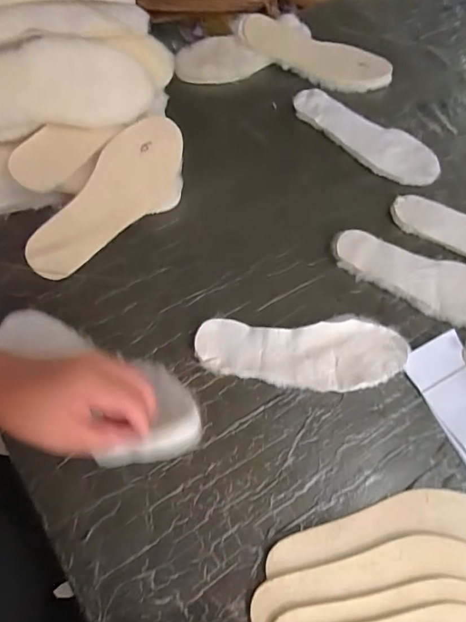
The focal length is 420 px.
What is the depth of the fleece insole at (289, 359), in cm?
54.1
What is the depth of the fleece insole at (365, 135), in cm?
71.6
